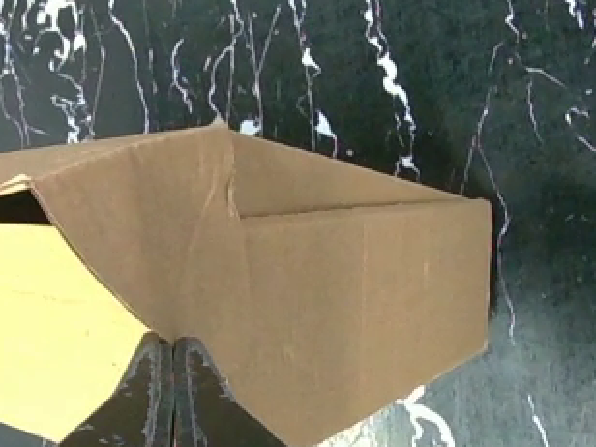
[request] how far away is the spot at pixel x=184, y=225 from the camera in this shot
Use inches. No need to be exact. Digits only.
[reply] 6
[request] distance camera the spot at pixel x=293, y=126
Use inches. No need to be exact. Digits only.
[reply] 15
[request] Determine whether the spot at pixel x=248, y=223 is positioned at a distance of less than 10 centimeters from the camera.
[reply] nope
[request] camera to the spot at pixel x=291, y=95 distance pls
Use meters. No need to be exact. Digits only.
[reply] 0.39
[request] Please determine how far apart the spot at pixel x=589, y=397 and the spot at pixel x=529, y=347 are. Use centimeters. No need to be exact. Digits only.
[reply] 3
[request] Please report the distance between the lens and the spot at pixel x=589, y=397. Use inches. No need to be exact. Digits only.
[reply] 13
